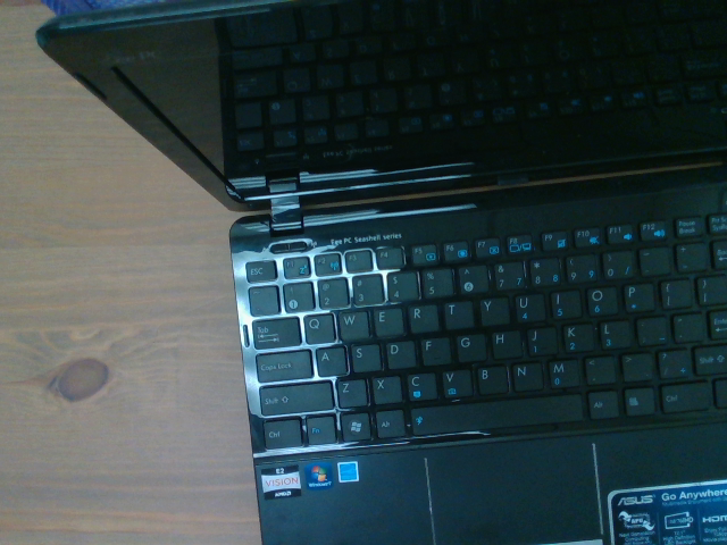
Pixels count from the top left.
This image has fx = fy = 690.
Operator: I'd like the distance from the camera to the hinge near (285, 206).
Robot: Roughly 0.351 m from the viewpoint.
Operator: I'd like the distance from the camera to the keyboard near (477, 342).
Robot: Roughly 0.340 m from the viewpoint.
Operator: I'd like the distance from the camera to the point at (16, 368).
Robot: Roughly 0.378 m from the viewpoint.
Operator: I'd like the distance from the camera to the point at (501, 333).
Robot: Roughly 0.341 m from the viewpoint.
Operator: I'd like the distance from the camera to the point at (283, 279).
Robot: Roughly 0.347 m from the viewpoint.
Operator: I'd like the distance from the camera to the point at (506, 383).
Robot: Roughly 0.339 m from the viewpoint.
